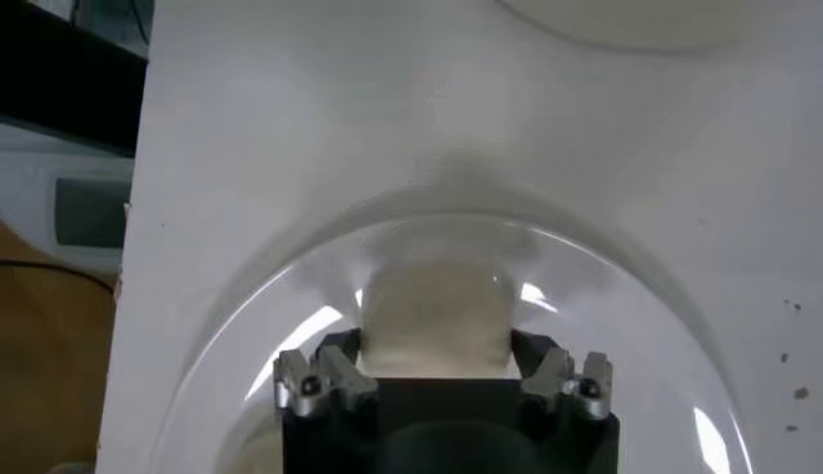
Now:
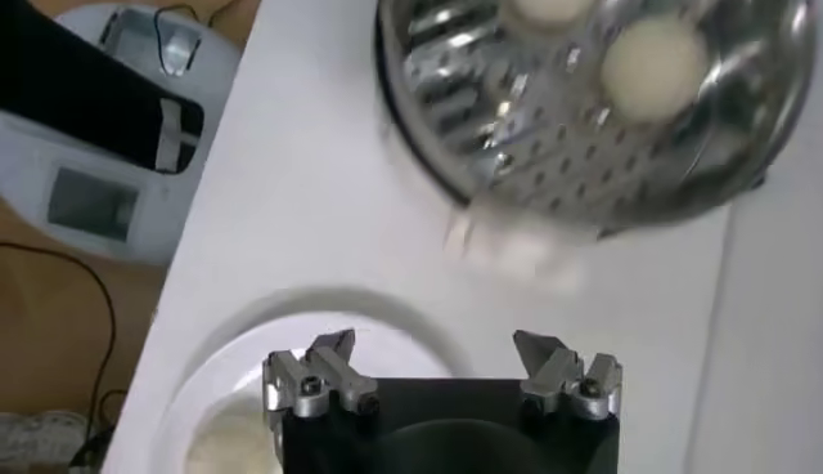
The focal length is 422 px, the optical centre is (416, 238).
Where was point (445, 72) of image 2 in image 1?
out of view
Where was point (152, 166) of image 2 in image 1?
hidden
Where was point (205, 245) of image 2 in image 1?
[176, 162]
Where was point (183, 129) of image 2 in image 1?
hidden
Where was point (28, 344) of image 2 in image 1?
[82, 385]
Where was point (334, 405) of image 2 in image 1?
on the gripper
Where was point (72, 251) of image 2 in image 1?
[104, 278]
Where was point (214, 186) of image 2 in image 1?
[173, 64]
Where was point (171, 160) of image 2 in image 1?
hidden
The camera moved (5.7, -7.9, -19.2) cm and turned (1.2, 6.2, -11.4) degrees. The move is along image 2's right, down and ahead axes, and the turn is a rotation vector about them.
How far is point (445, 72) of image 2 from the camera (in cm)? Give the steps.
Match in image 1: out of view, so can't triangulate
Estimated depth ≈ 32.4 cm
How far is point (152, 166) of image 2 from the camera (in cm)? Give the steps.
Match in image 1: hidden, so can't triangulate
Estimated depth ≈ 90.5 cm
